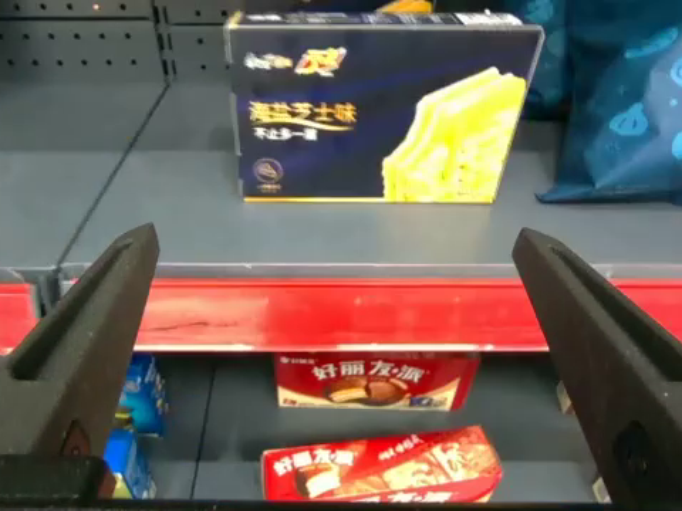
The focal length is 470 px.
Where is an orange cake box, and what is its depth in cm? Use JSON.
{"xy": [424, 467], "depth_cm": 48.3}
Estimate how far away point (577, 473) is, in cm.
60.2
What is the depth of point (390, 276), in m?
0.26
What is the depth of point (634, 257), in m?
0.26
